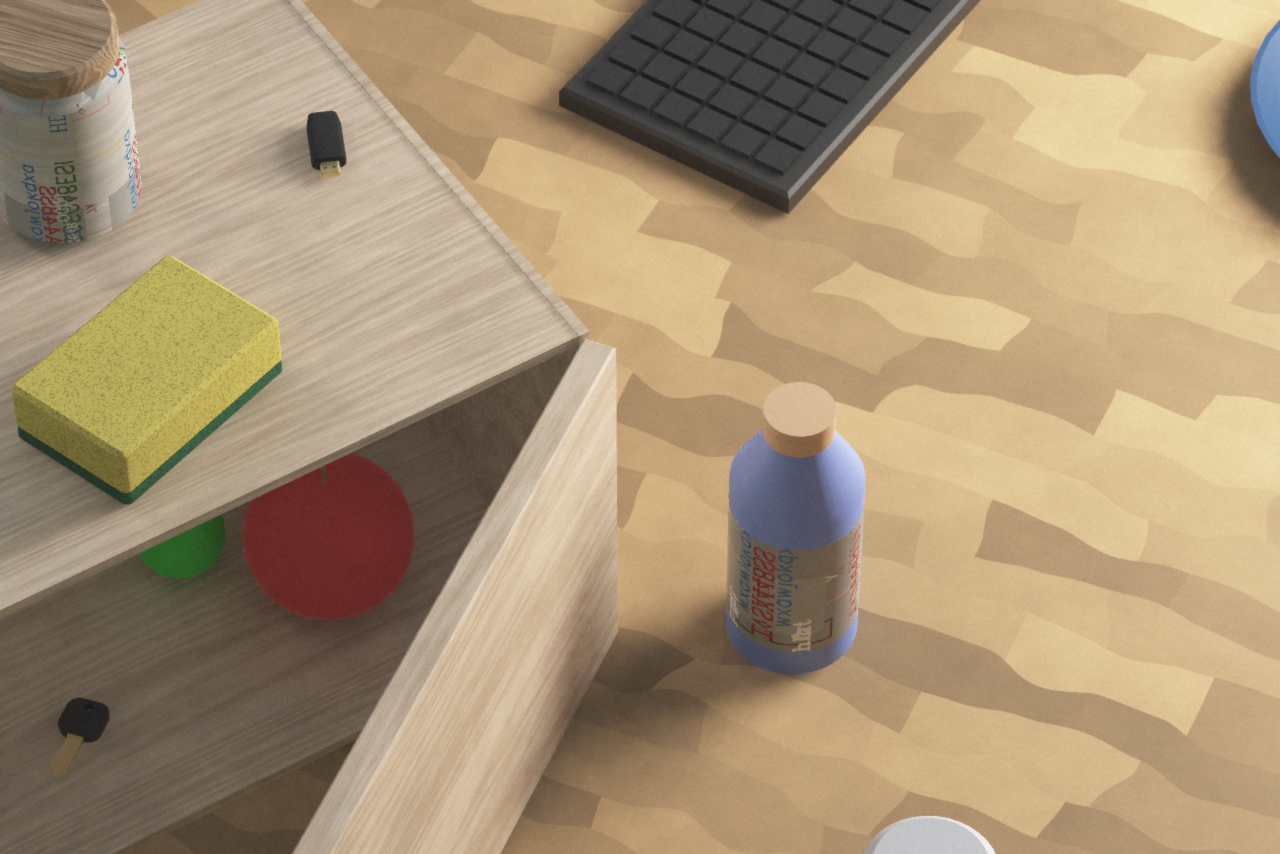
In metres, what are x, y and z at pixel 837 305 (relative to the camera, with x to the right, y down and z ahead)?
(0.091, -0.056, 2.126)

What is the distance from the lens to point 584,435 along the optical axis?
1852 mm

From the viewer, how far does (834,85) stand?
2198mm

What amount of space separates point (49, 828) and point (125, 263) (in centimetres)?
23.9

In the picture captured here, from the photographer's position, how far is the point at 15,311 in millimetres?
1871

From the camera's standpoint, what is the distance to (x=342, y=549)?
6.391 feet

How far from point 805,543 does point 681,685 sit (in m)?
0.101

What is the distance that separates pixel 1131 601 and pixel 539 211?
35.2 centimetres

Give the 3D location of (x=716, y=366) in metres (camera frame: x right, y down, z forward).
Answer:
(0.035, -0.027, 2.101)

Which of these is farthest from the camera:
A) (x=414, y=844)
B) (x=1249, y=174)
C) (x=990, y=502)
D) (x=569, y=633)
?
(x=1249, y=174)

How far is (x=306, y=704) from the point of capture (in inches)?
77.37

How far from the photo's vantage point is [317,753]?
1.950m

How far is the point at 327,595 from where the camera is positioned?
195.6 centimetres

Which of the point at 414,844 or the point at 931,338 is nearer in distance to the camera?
the point at 414,844

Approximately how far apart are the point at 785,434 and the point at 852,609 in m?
0.118

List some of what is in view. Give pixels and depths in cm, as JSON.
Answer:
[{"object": "key", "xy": [78, 730], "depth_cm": 195.1}, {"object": "plug", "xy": [326, 143], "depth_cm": 192.4}]

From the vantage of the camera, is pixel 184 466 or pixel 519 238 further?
pixel 519 238

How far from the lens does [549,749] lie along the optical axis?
1942mm
